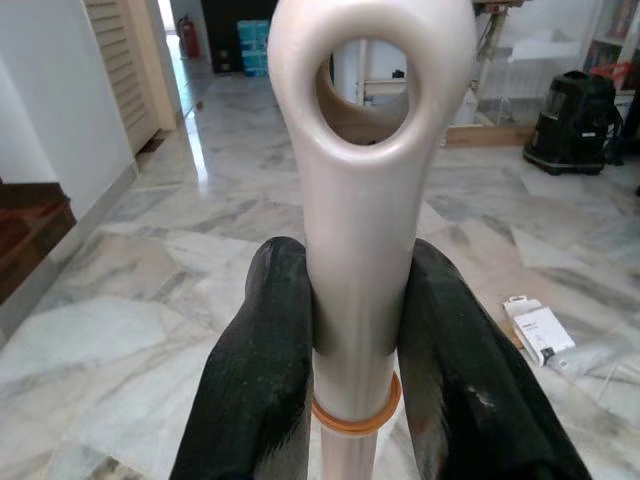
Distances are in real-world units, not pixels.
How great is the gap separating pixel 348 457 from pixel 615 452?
3.090ft

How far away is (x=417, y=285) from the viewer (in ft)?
0.256

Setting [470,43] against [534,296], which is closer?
[470,43]

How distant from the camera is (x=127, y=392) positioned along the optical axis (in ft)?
3.053

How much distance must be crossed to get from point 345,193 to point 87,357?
1.172m

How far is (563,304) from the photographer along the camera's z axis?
1.123m

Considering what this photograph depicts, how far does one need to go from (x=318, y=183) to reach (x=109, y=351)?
1150mm

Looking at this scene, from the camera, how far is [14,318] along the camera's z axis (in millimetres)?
1123

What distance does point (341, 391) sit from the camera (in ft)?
0.319

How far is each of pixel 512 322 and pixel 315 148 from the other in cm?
113.9

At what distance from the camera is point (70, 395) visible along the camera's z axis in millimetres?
931

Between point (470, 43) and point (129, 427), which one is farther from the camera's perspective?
point (129, 427)

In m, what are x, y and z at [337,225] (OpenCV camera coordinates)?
(0.002, -0.002, 0.071)

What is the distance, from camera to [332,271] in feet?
0.248

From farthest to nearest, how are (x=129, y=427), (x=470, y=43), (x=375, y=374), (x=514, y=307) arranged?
(x=514, y=307), (x=129, y=427), (x=375, y=374), (x=470, y=43)

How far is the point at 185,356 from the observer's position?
100.8 centimetres

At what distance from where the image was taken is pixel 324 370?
0.091 meters

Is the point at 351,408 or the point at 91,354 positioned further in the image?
the point at 91,354

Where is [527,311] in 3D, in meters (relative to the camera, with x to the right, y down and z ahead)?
(0.539, 0.201, 1.073)

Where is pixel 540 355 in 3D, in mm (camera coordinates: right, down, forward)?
(518, 287, 966)

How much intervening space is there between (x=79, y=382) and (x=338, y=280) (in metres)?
1.112

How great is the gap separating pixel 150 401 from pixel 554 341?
3.177 feet

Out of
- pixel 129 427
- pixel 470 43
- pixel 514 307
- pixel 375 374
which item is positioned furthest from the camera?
pixel 514 307
